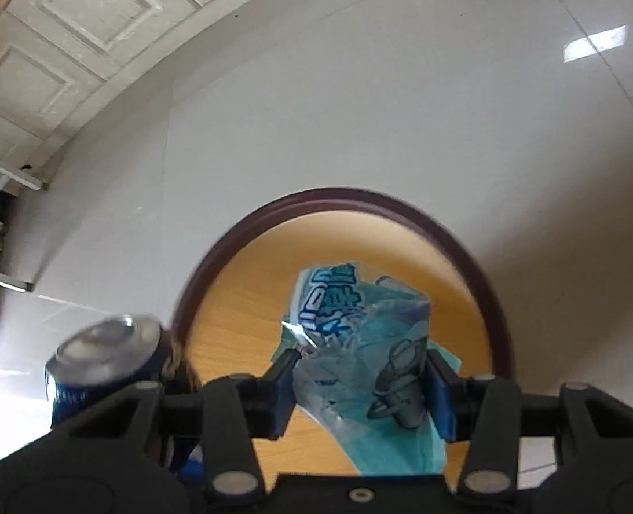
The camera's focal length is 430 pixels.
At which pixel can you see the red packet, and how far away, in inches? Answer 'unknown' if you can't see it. unknown
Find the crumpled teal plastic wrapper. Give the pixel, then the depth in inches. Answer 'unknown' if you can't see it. x=372, y=344, 4.8 inches
